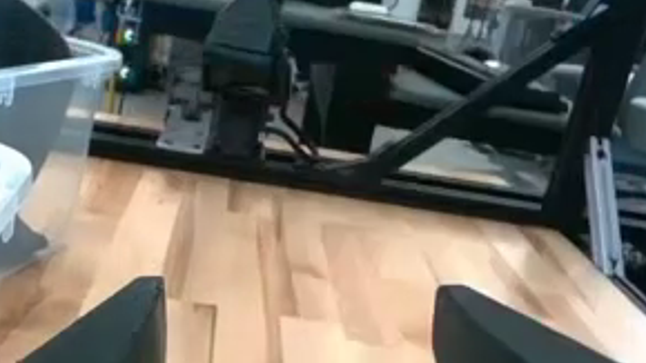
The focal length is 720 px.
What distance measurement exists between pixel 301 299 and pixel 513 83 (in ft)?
1.158

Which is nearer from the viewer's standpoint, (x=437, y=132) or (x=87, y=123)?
(x=87, y=123)

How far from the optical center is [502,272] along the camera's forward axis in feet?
2.123

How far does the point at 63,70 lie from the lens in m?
0.438

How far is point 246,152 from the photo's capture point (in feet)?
2.446

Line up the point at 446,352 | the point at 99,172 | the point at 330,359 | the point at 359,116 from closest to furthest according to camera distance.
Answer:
the point at 446,352 → the point at 330,359 → the point at 99,172 → the point at 359,116

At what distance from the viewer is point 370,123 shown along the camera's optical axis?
3.246ft

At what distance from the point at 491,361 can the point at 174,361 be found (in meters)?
0.352

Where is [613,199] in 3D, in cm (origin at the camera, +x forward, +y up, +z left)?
(70.5, -1.7, -26.9)

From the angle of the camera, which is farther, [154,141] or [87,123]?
[154,141]

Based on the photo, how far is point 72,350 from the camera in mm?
76

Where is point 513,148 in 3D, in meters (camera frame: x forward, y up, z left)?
(0.796, 0.035, -0.200)

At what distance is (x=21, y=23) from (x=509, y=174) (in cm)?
55.3

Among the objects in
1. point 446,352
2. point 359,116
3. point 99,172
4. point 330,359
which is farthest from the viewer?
point 359,116

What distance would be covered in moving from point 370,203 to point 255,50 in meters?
0.192

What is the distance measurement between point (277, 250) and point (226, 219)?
6.3 centimetres

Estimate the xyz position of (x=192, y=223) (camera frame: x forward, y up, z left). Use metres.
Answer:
(0.604, -0.036, 0.111)

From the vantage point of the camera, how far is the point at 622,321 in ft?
1.970

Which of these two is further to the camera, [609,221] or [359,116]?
[359,116]

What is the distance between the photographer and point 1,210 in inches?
9.17

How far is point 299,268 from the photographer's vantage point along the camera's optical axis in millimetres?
571

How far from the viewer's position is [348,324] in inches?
19.85

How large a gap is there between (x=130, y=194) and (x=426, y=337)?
28.7 cm
